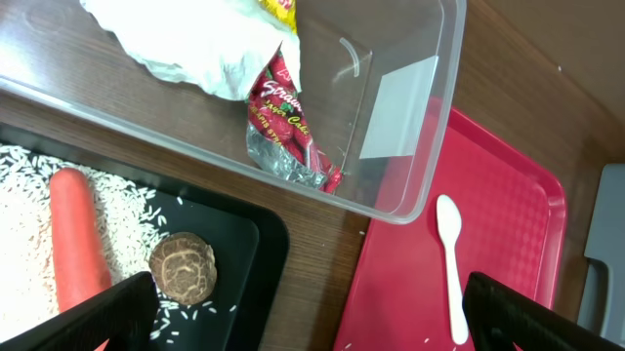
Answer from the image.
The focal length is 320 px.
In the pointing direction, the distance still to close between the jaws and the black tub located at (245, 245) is 12.8 centimetres.
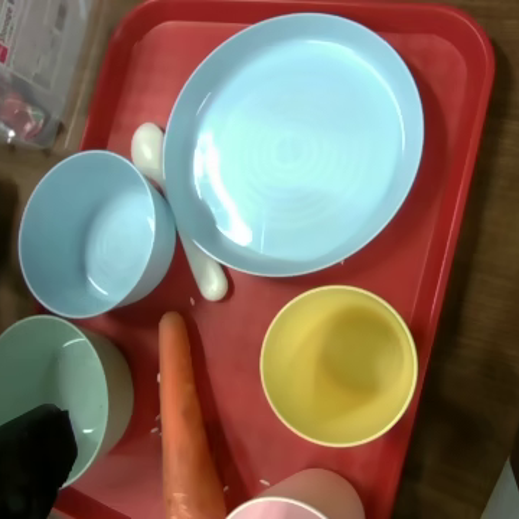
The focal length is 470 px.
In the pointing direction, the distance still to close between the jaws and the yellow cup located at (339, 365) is 16.3 centimetres.
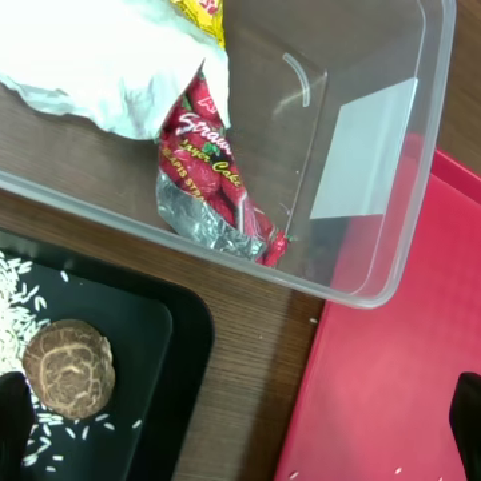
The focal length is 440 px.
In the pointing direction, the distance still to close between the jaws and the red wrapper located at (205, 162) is 13.6 centimetres.
